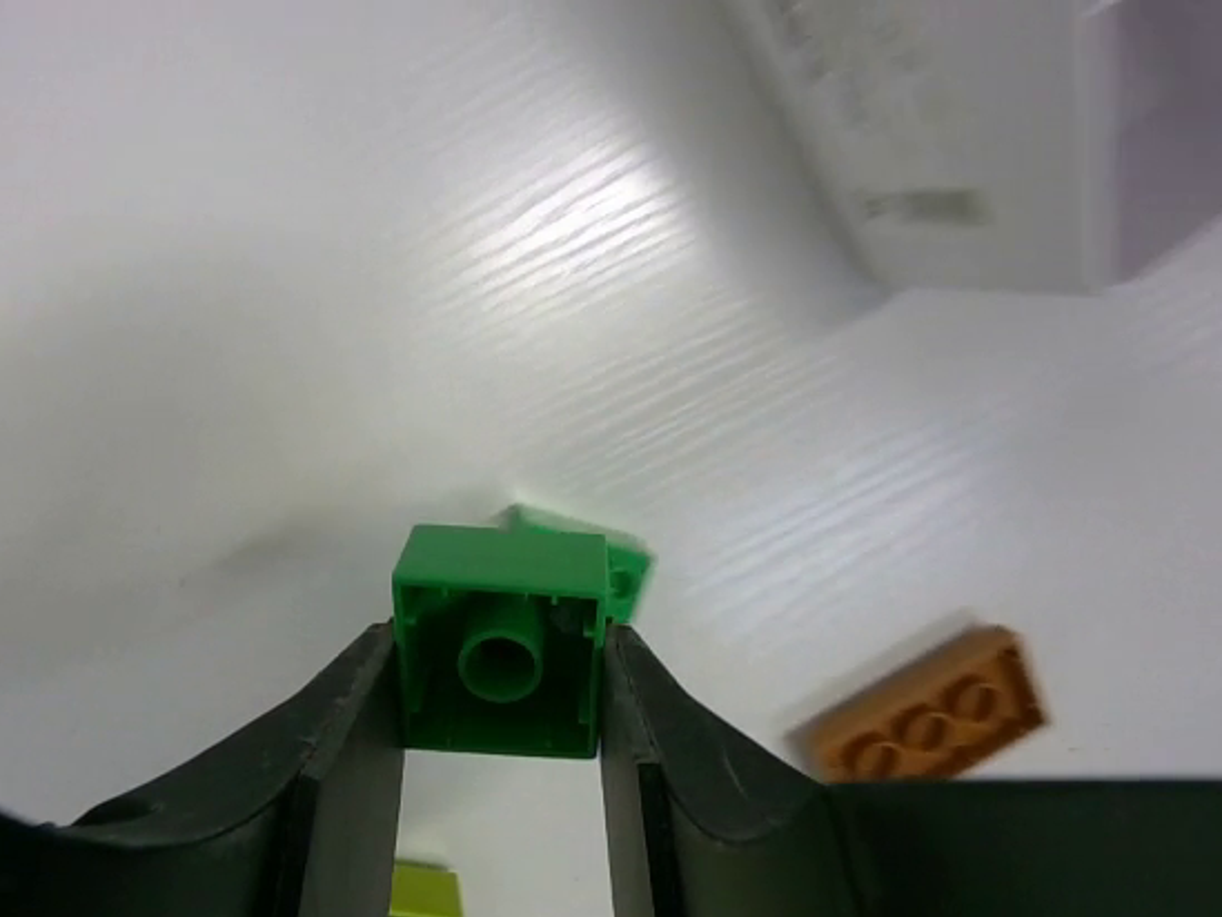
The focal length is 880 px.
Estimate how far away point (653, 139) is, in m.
0.195
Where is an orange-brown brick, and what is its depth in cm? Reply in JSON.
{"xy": [962, 702], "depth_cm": 23.6}
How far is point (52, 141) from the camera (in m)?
0.176
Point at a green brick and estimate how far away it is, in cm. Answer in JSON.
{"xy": [501, 610], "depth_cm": 13.1}
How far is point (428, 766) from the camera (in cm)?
22.5
